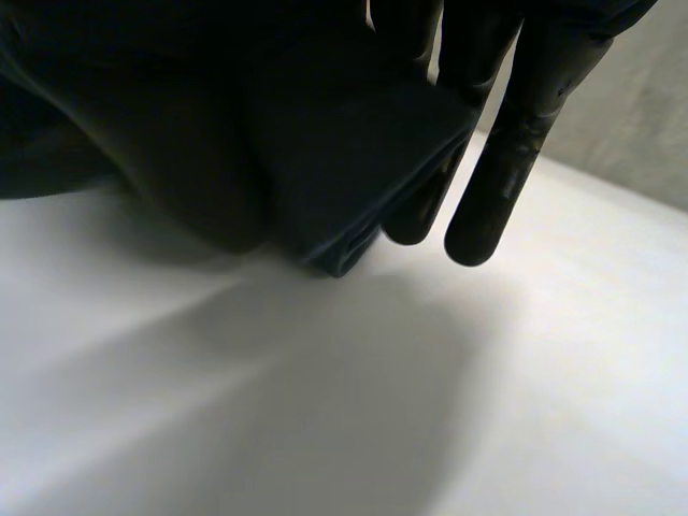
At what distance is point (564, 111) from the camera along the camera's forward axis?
59.1 cm

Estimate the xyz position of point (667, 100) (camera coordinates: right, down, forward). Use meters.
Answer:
(0.403, -0.190, 0.517)

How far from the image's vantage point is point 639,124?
1.770 ft

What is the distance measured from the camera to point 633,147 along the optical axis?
1.801 ft

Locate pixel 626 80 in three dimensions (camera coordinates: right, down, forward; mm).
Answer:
(367, -224, 538)

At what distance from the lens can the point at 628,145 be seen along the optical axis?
55.2 centimetres

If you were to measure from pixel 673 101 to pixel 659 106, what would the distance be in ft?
0.046

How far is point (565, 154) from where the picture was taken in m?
0.601

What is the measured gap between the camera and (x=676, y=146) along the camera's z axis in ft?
1.710

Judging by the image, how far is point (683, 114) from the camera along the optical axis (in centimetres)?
51.1

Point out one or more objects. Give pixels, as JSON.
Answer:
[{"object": "shorts", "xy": [323, 149]}]

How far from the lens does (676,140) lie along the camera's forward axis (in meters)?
0.520
